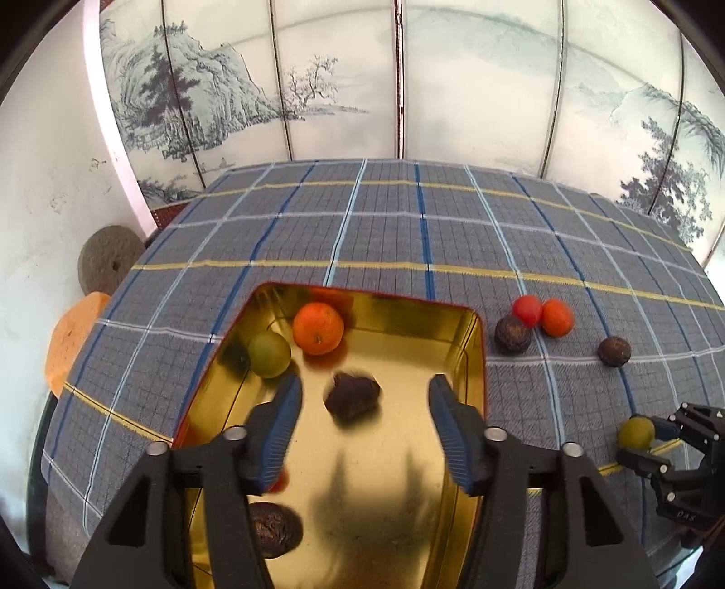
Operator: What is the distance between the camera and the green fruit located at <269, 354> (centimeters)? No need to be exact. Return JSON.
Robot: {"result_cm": 19}
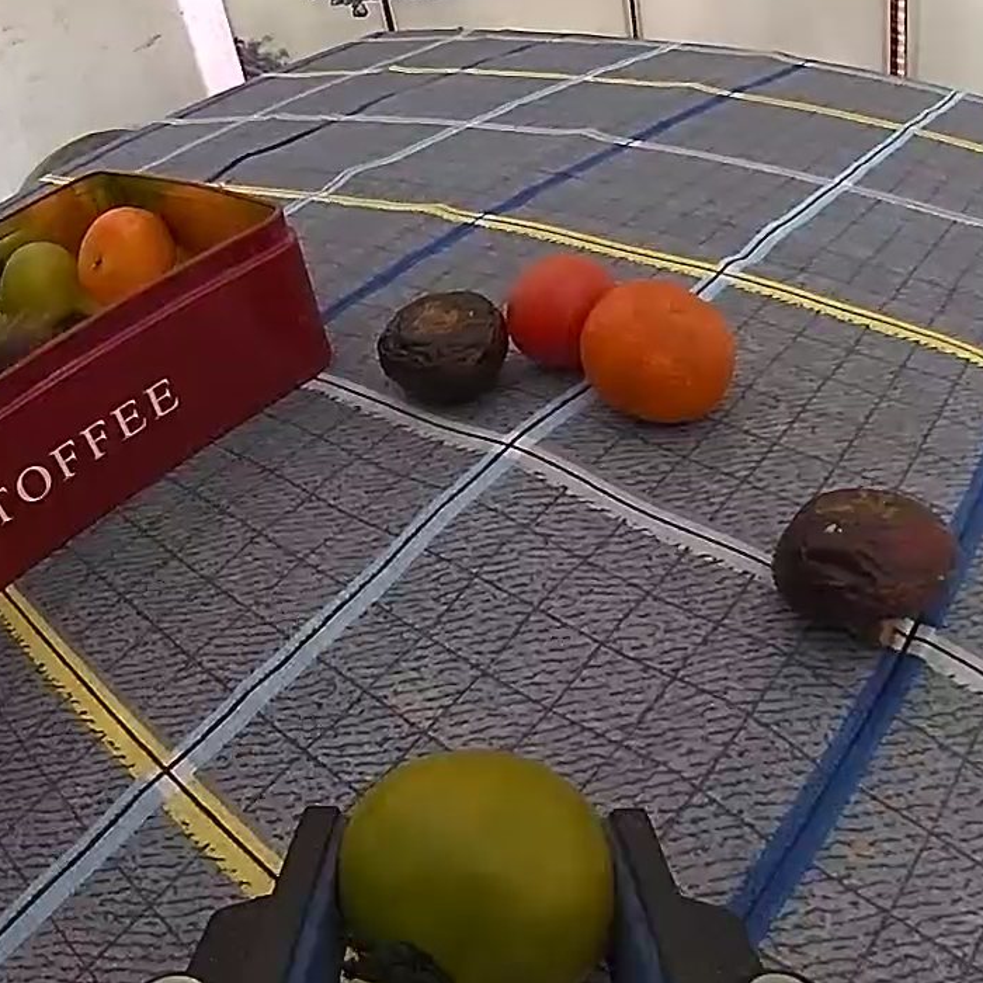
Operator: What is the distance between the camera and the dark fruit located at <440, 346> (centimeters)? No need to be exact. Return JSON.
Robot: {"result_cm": 21}
